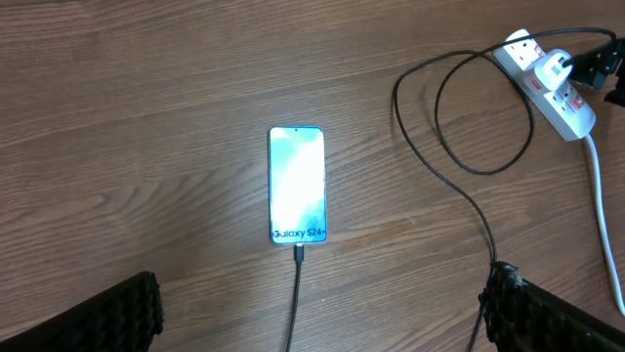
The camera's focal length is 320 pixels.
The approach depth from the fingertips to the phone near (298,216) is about 0.29 m.
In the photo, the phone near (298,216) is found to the left of the gripper.
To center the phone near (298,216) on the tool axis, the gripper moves 0.02 m to the left and 0.16 m down.
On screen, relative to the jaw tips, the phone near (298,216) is higher.
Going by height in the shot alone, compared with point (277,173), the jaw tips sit lower.
